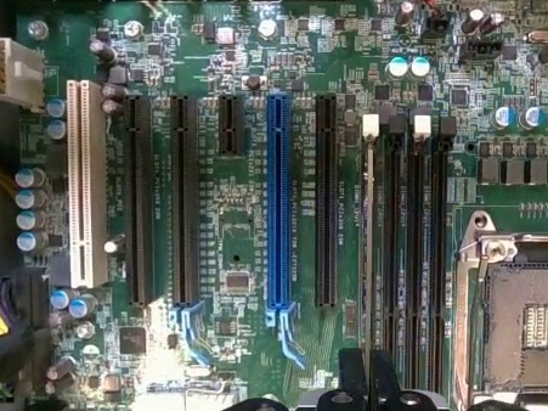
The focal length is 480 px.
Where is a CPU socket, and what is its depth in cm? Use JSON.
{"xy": [542, 322], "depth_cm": 21.0}
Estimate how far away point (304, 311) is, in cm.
21.3
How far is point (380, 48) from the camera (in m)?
0.21
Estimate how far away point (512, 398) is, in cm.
21.1
